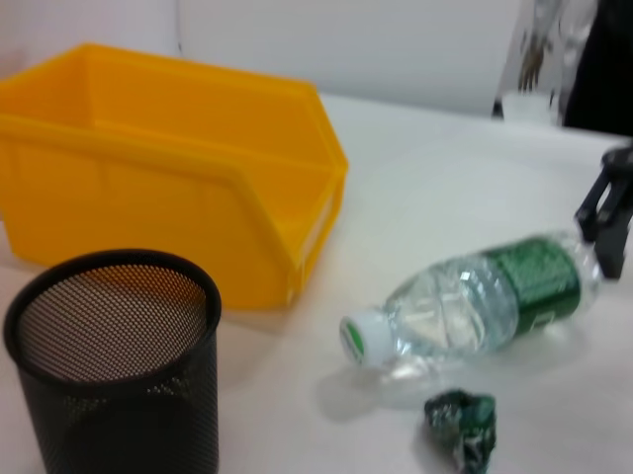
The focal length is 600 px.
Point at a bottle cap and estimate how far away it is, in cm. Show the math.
Position in the image: (366, 331)
Opposite edges: (359, 312), (374, 366)
Apparent size = √((374 - 359)² + (366 - 312)²) = 56 px
Real size ≈ 3.1 cm
Depth = focal length × real size / apparent size = 600 × 3.1 / 56 = 33.2 cm
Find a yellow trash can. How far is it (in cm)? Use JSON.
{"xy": [210, 165], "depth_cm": 32.1}
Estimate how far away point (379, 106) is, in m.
0.707
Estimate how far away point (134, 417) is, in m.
0.225
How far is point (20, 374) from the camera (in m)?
0.219
